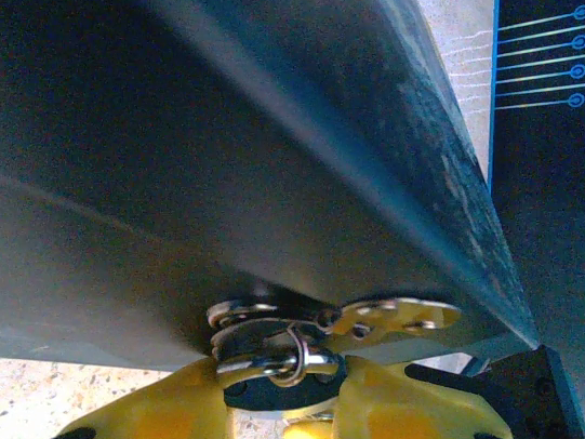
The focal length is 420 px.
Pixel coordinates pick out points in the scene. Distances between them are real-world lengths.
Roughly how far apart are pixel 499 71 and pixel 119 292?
68.0 centimetres

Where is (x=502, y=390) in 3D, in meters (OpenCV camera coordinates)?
(0.071, 0.058, 0.142)

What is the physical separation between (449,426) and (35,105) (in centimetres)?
7.0

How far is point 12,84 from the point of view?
0.03 meters

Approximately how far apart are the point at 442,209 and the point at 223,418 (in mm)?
50

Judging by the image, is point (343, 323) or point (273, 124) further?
point (343, 323)

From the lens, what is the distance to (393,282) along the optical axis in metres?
0.07

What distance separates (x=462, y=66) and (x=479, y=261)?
0.44 m

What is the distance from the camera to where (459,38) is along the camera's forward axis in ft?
1.44

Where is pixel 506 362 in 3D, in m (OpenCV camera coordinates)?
(0.086, 0.057, 0.169)

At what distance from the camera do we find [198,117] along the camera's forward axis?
0.108 ft

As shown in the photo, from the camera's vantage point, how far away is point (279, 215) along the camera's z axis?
46mm

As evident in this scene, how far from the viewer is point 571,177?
57.2 cm

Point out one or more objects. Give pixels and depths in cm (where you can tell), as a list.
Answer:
- silvery shackle [279,362]: 7.2 cm
- hasp [398,317]: 7.5 cm
- blue painted tin [201,165]: 3.8 cm
- padlock [275,390]

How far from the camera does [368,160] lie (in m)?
0.04

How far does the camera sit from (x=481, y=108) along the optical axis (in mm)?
527

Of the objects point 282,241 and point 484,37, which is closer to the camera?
point 282,241

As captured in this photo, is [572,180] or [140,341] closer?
[140,341]
